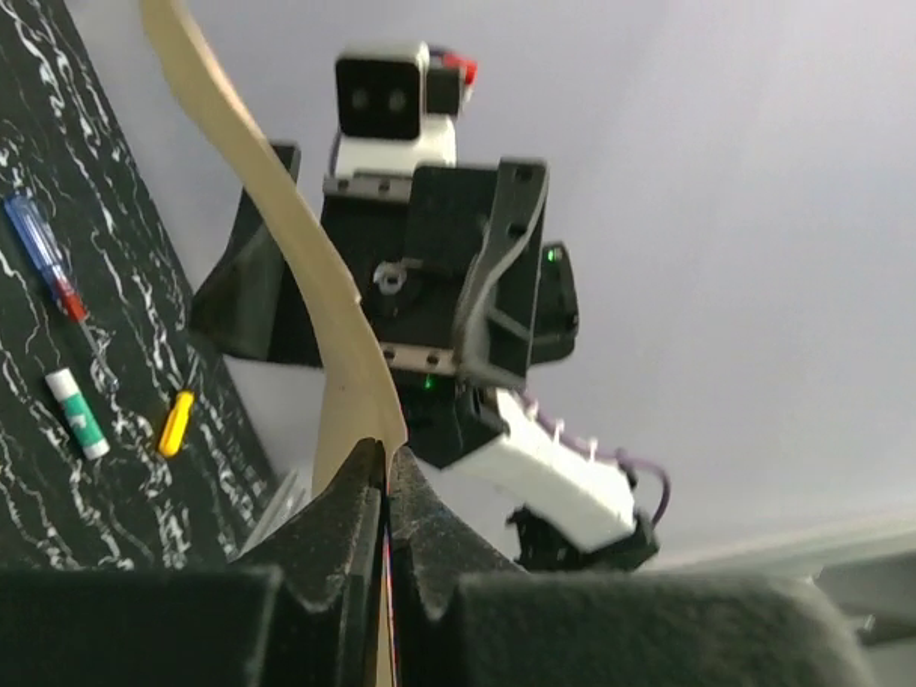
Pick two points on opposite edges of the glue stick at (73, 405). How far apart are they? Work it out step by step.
Physical size ~ 8.3 cm
Endpoints: (56, 370), (99, 457)
Size in pixels = sqrt((99 - 56)**2 + (457 - 370)**2) = 97 px
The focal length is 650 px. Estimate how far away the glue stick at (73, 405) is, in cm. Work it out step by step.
Distance from the camera = focal length * physical size / size in pixels = 650 * 8.3 / 97 = 55.6 cm
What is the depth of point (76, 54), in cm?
74.3
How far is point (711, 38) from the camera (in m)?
0.682
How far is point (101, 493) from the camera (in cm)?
58.5
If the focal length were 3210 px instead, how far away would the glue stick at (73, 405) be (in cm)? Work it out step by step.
Distance from the camera = focal length * physical size / size in pixels = 3210 * 8.3 / 97 = 274.7 cm
